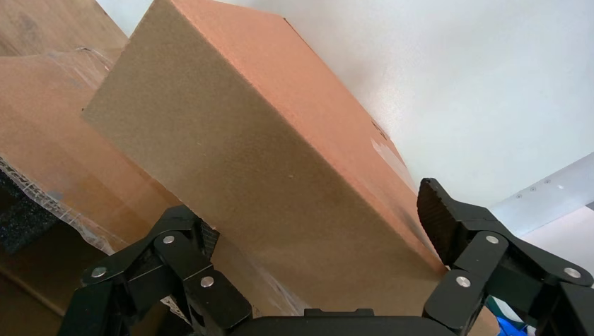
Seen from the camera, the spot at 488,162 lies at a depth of 37.9 cm.
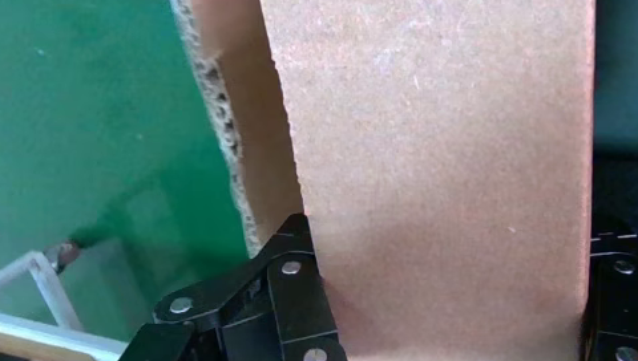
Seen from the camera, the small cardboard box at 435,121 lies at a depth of 10.6 cm.
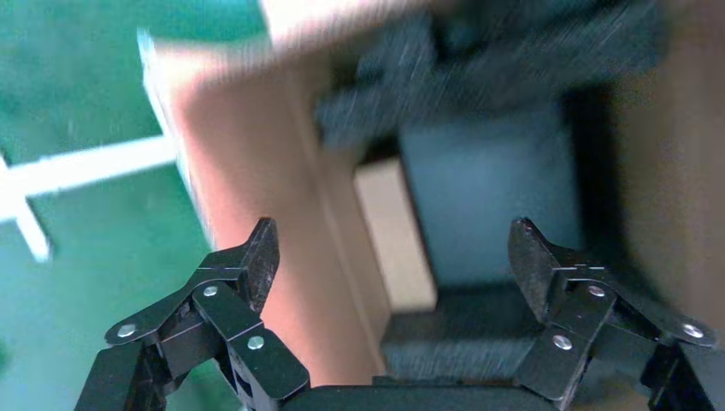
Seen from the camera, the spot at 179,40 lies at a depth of 40.2 cm.
